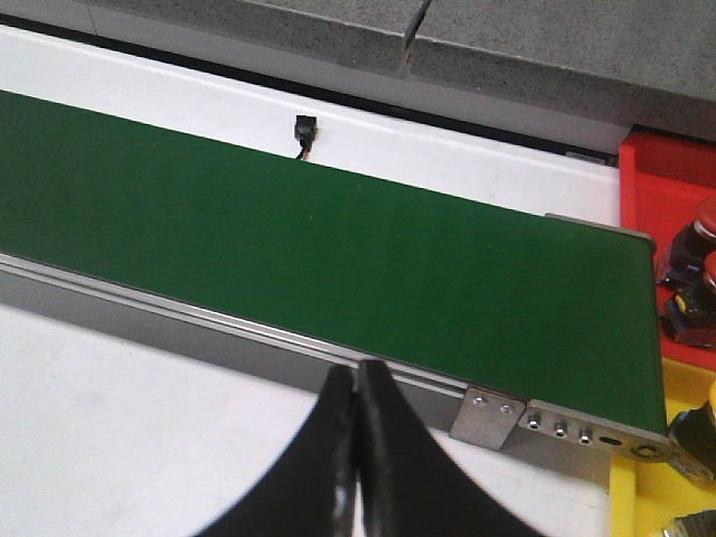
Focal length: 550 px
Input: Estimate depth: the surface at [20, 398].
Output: In camera coordinates, the surface at [20, 398] has a depth of 14.5 inches.
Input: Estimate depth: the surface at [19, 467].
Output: In camera coordinates, the surface at [19, 467] has a depth of 13.4 inches.
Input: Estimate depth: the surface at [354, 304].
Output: In camera coordinates, the surface at [354, 304] has a depth of 13.5 inches.
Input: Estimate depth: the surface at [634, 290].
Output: In camera coordinates, the surface at [634, 290] has a depth of 14.2 inches.
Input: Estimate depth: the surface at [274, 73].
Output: In camera coordinates, the surface at [274, 73] has a depth of 23.5 inches.
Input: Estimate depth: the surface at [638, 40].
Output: In camera coordinates, the surface at [638, 40] has a depth of 20.4 inches.
